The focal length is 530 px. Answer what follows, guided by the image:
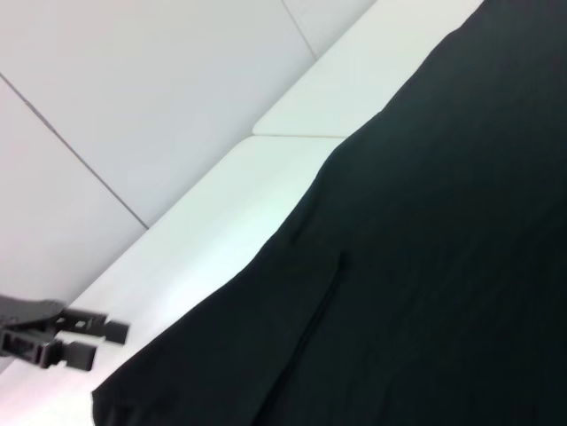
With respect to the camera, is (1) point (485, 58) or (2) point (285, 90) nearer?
(1) point (485, 58)

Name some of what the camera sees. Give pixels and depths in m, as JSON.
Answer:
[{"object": "shirt", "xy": [425, 267], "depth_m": 0.389}]

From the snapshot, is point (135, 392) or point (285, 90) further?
point (285, 90)

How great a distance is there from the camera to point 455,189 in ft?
1.432

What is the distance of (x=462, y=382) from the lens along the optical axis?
0.309 m

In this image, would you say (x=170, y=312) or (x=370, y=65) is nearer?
(x=170, y=312)

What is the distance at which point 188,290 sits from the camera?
56.8cm

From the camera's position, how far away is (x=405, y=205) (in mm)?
458

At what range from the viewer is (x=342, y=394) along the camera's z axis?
351 millimetres

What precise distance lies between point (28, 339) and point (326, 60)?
23.39 inches

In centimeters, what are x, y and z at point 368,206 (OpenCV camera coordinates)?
(7.2, -0.8, 48.7)

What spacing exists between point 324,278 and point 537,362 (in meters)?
0.186

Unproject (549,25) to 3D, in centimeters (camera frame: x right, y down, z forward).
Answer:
(26.1, -18.9, 54.2)

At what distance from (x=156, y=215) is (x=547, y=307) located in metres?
0.572

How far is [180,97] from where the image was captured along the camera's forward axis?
762 mm

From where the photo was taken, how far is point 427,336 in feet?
1.133

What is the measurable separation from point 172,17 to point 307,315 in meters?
0.498

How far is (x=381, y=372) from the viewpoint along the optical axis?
0.346m
